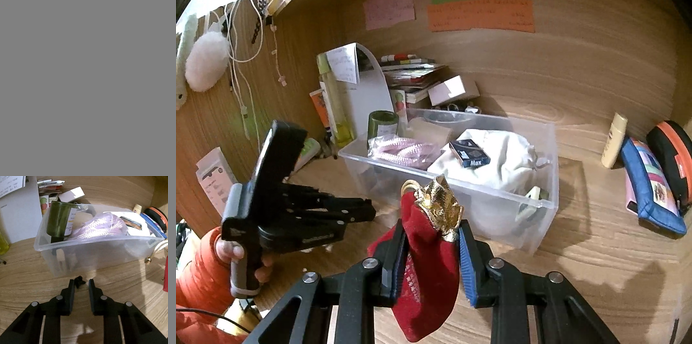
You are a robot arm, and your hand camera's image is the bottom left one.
1. Figure out the depth difference between the small black clip @ <80, 279> and the closer point at <100, 320>
(Unit: cm) A rough figure will do.
4 cm
2. Say the depth of the point at <59, 298>.
Options: 5 cm | 7 cm
7 cm
3. quick check: the point at <47, 272> or the point at <102, 195> closer to cam?
Options: the point at <47, 272> | the point at <102, 195>
the point at <47, 272>
4. What's the distance from my viewpoint to the point at <33, 264>?
Options: 14 cm | 21 cm
14 cm
5. Ranking the point at <90, 263> and the point at <96, 241> by distance from the camera, which comes out farther?
Options: the point at <90, 263> | the point at <96, 241>
the point at <90, 263>
6. Distance between the point at <90, 263> and the small black clip @ <80, 279> please
Options: 5 cm | 9 cm | 3 cm
3 cm
